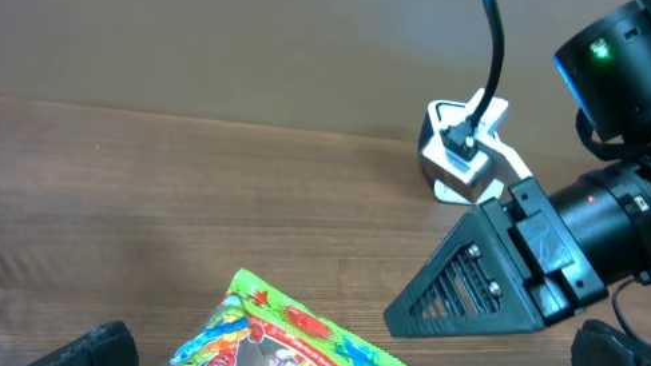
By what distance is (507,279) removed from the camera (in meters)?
0.200

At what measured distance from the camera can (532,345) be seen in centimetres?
33.8

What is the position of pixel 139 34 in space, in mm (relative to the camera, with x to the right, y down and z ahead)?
(-229, -185, 558)

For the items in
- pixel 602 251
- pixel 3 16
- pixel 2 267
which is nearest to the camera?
pixel 602 251

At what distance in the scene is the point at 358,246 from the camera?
16.50 inches

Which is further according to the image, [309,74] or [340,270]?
[309,74]

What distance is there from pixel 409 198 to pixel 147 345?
32.2 centimetres

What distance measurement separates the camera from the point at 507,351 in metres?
0.329

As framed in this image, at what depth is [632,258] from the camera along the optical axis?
0.658ft

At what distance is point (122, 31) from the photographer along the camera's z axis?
0.555 meters

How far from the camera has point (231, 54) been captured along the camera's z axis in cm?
57.8

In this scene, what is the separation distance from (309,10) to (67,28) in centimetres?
29.4

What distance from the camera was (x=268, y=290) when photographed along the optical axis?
12.39 inches

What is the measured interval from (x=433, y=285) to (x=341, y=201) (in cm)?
25.9

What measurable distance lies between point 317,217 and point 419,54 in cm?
29.0

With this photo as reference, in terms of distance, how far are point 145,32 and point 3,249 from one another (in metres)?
0.316

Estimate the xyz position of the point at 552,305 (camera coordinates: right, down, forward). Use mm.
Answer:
(106, 57, 192)

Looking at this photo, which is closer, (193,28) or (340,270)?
(340,270)

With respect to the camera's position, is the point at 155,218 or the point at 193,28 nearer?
the point at 155,218

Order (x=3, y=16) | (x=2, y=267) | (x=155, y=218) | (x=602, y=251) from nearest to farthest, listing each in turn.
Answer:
(x=602, y=251), (x=2, y=267), (x=155, y=218), (x=3, y=16)

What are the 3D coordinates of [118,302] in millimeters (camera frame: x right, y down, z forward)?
(-149, 87, 322)

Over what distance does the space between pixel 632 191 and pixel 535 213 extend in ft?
0.159

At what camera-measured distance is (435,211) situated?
19.44 inches
